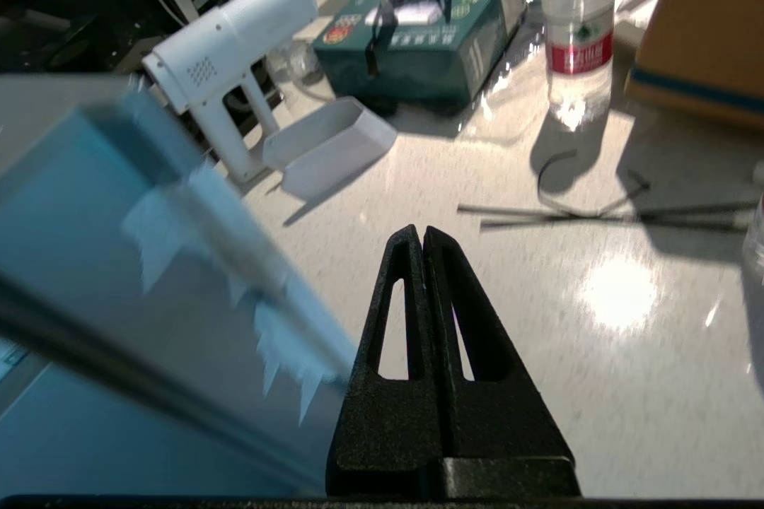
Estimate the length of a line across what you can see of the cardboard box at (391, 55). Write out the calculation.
True size ~ 25.7 cm
Opposite edges: (317, 55), (500, 55)
Size in the image = 500 - 317 = 183 px
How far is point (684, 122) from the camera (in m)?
0.485
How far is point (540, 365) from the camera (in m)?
0.375
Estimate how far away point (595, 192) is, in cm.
46.6
